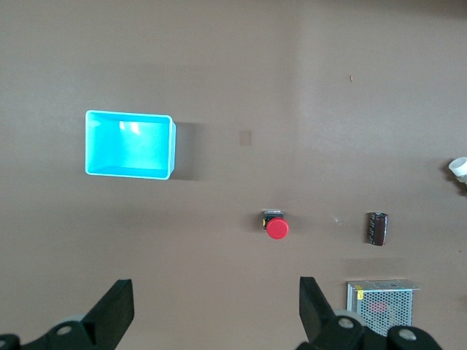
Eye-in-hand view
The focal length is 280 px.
The blue bin is at a depth of 22 in.
